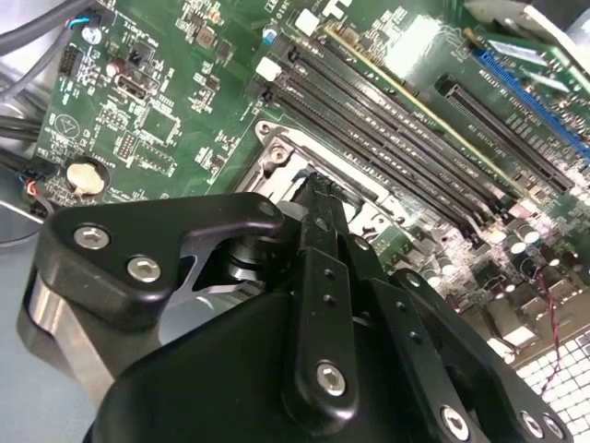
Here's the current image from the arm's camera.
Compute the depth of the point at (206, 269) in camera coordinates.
About 10.5 cm
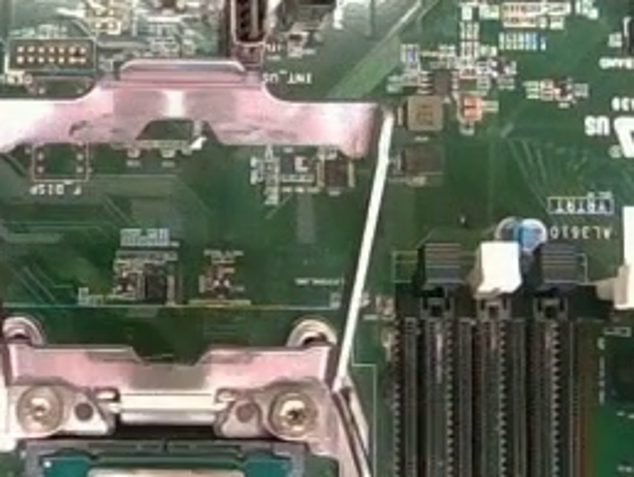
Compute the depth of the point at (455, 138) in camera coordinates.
About 19.6 cm
